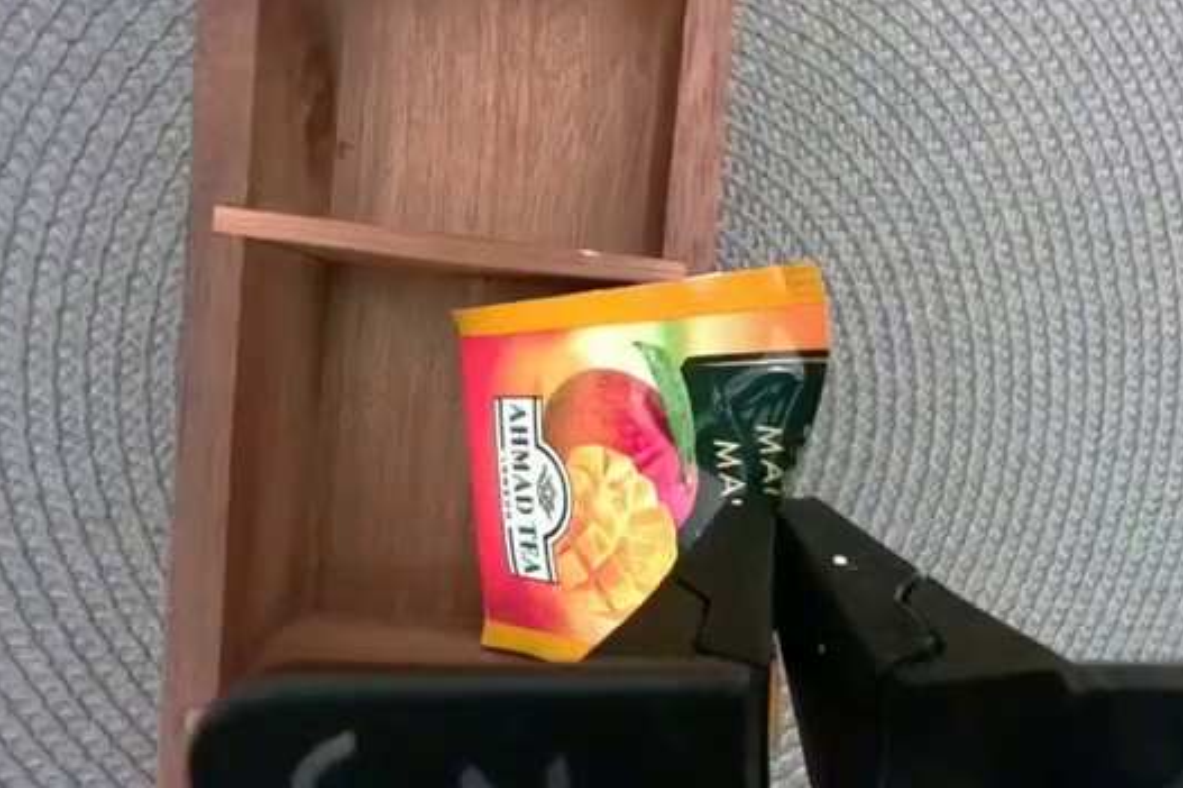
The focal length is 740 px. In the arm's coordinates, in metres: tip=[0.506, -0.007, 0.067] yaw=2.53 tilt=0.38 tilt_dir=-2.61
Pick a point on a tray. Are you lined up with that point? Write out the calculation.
Tray: pixel (250, 429)
Going straight down, the gripper lands at: (700, 461)
Gap right in the image ~ -0.082 m
Gap up in the image ~ 0.011 m
Image right, in the arm's axes = (cos(yaw), sin(yaw)) = (cos(2.53), sin(2.53)) = (-0.819, 0.574)
Image up, in the arm's axes = (-sin(yaw), cos(yaw)) = (-0.574, -0.819)
Move = gap right * image right + gap up * image up = -0.082 * (-0.819, 0.574) + 0.011 * (-0.574, -0.819) = (0.061, -0.056) m
New position = tip + move = (0.506, -0.007) + (0.061, -0.056) = (0.567, -0.063) m
Distance to move = sqrt(0.061**2 + (-0.056)**2) = 0.083 m
Lined up (within 0.02 m)? 0.083 >= 0.02, so no
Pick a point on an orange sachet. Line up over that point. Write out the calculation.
Orange sachet: pixel (634, 501)
Going straight down, the gripper lands at: (700, 461)
Gap right in the image ~ -0.020 m
Gap up in the image ~ 0.001 m
Image right, in the arm's axes = (cos(yaw), sin(yaw)) = (cos(2.53), sin(2.53)) = (-0.819, 0.574)
Image up, in the arm's axes = (-sin(yaw), cos(yaw)) = (-0.574, -0.819)
Move = gap right * image right + gap up * image up = -0.020 * (-0.819, 0.574) + 0.001 * (-0.574, -0.819) = (0.016, -0.012) m
New position = tip + move = (0.506, -0.007) + (0.016, -0.012) = (0.522, -0.019) m
Distance to move = sqrt(0.016**2 + (-0.012)**2) = 0.02000 m
Lined up to begin with (within 0.02 m)? 0.02000 >= 0.02, so no
